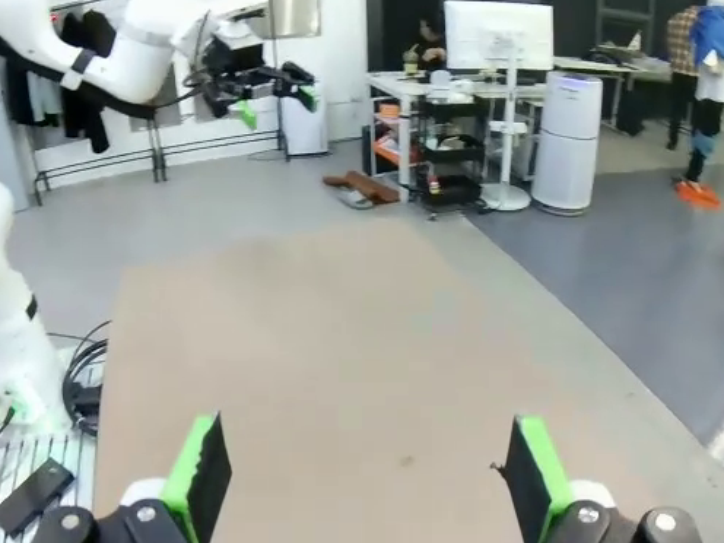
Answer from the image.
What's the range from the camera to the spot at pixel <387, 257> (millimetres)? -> The spot at pixel <387, 257> sits about 946 mm away.
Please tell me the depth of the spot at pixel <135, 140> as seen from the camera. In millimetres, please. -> It's roughly 3940 mm from the lens.
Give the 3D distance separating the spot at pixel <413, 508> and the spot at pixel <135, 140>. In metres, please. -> 4.163 m or so.
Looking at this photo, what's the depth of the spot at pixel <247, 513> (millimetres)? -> I'd estimate 493 mm.
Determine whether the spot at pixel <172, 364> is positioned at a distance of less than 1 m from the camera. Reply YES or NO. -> YES
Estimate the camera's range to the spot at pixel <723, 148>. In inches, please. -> Around 190.1 in.
